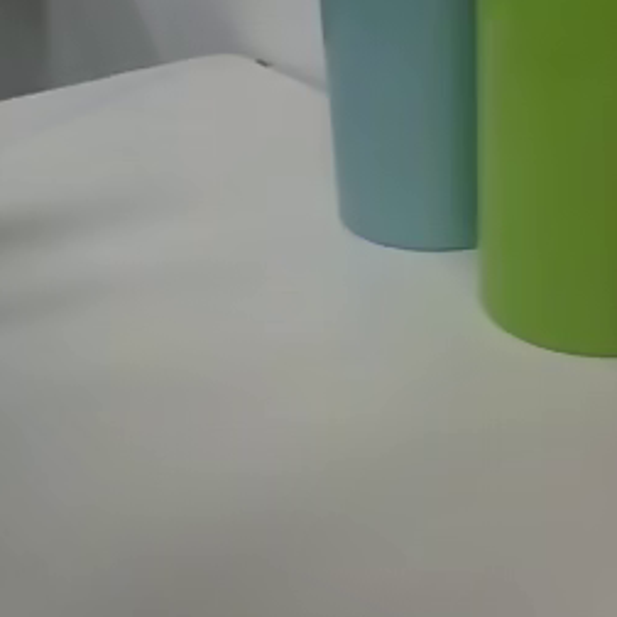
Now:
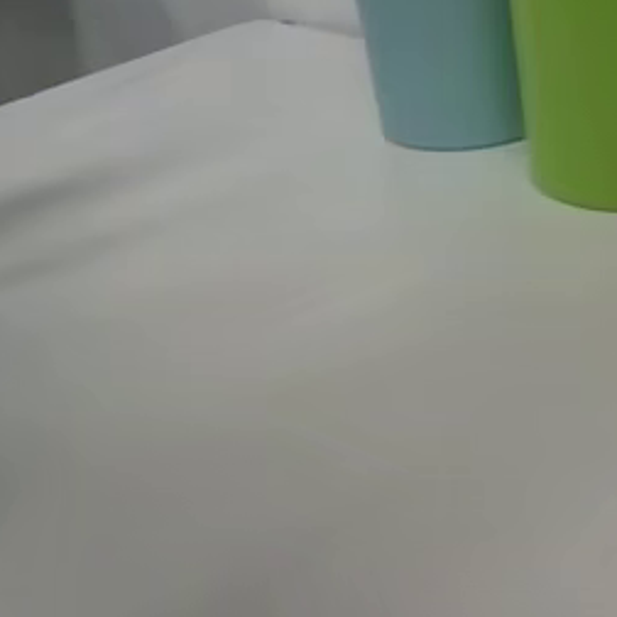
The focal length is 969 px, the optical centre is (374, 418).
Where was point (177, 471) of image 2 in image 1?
[88, 595]
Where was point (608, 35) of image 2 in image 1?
[568, 190]
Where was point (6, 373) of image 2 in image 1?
out of view
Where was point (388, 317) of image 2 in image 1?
[319, 441]
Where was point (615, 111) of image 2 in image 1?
[567, 260]
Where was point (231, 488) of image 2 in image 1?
out of view
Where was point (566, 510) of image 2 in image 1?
out of view
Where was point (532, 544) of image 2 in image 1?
out of view
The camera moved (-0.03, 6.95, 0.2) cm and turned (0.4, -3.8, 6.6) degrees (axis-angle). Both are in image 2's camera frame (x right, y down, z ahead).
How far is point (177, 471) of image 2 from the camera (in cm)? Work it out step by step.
In image 1: (88, 595)
Lens distortion: small
Without the rotation = (88, 595) rotated by (-0.4, 3.8, -6.6) degrees = (178, 627)
Parallax in y = 627 − 471 = 156 px
Pixels from centre = 627 − 418 = 209 px
Depth = (focal length × move down − pixels from centre × move ahead) / parallax = (969 × 6.95 − 209 × 0.2) / 156 = (6734.55 − 41.8) / 156 = 6692.75 / 156 = 42.9 cm
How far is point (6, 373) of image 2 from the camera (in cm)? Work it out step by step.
In image 1: out of view, so can't triangulate
Depth by eye ≈ 52.6 cm
